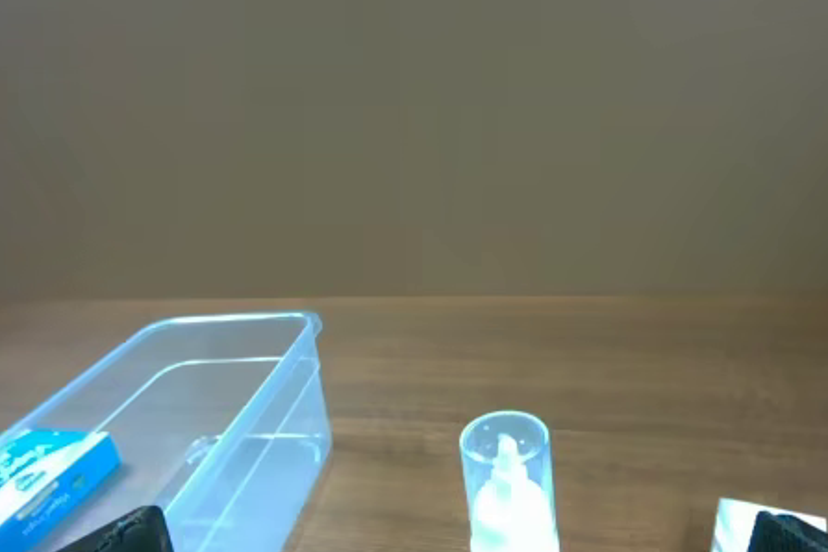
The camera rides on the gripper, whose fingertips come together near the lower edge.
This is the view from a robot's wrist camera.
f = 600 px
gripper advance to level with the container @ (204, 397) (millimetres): 293
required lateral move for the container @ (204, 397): left
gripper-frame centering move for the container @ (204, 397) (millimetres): 196 to the left, 158 down
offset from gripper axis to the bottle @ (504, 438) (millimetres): 8 to the right, 38 down
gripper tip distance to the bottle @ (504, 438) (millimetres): 88
